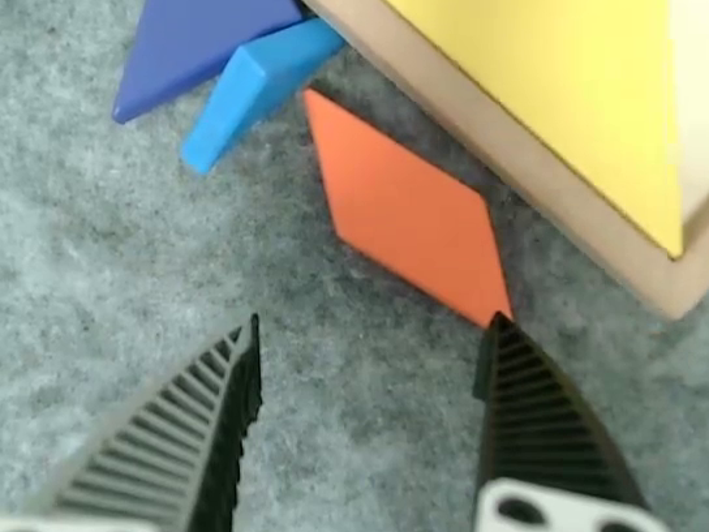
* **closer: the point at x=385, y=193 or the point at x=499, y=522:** the point at x=499, y=522
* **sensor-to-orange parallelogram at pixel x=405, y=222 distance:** 13.5 cm
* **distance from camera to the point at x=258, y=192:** 14.4 cm
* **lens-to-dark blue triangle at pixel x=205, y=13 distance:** 13.1 cm
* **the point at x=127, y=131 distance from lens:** 14.2 cm
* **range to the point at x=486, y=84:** 13.0 cm
